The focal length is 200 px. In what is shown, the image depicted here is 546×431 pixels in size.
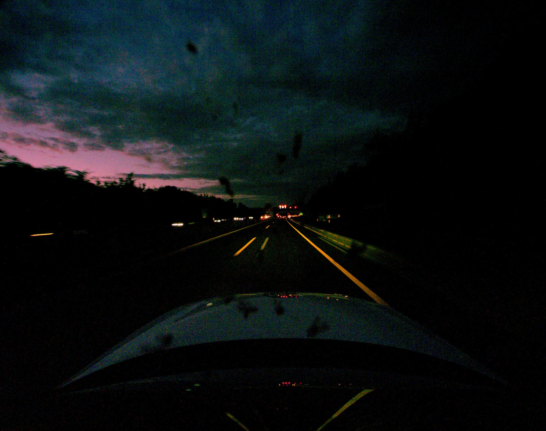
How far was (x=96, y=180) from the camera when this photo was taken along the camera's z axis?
5100 centimetres

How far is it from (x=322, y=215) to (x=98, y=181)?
55378mm

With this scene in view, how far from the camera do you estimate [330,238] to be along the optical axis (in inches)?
453

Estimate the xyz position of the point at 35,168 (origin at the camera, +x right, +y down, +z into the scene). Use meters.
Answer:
(-47.44, -8.93, 40.07)

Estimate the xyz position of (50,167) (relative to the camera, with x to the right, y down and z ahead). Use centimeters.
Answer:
(-4779, -983, 4312)

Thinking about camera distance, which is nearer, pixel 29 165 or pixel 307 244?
pixel 307 244

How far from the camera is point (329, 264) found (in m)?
6.48

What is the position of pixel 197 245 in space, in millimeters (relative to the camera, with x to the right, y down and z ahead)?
(-4187, 1633, 10783)

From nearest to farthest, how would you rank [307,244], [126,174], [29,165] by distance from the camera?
1. [307,244]
2. [29,165]
3. [126,174]

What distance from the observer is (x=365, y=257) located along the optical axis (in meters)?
6.74

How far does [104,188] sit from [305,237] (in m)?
57.9

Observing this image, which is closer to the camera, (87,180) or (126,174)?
(87,180)

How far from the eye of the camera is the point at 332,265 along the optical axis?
21.1 feet

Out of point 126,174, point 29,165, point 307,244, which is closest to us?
point 307,244

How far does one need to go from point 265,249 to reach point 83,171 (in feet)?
177

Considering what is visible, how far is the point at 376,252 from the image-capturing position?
6.04m

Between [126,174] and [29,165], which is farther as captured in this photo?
[126,174]

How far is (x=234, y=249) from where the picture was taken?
367 inches

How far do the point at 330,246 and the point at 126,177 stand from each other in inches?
2843

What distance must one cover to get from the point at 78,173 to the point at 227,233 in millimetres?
47287

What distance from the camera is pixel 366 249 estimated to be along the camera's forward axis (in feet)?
22.4

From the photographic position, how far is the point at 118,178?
59.2 m

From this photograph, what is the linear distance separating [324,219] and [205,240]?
1069 inches
